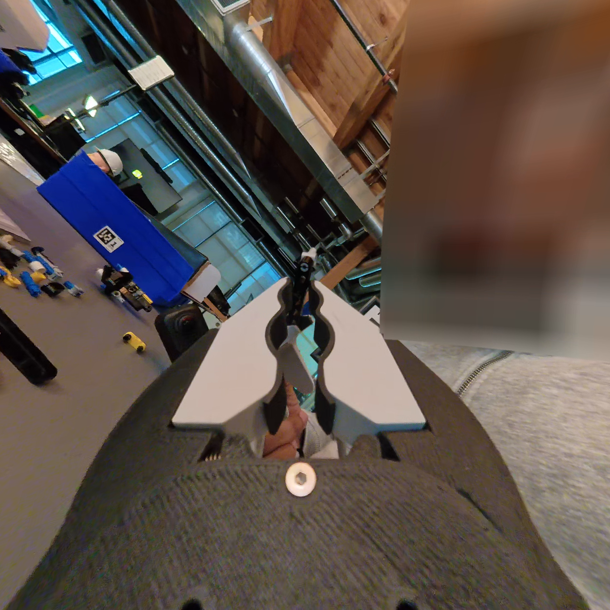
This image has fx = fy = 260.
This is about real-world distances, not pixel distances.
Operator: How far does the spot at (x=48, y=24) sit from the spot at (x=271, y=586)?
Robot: 8.63 m.
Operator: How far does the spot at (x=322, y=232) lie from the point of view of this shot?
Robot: 4.51 m.
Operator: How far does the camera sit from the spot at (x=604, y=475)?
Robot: 0.13 m.
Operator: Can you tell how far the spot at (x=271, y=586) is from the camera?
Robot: 0.04 m.
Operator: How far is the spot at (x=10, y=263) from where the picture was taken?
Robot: 0.18 m.
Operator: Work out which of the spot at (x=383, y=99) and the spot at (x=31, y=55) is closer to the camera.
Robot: The spot at (x=383, y=99).
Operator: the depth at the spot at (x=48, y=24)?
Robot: 4.82 m.
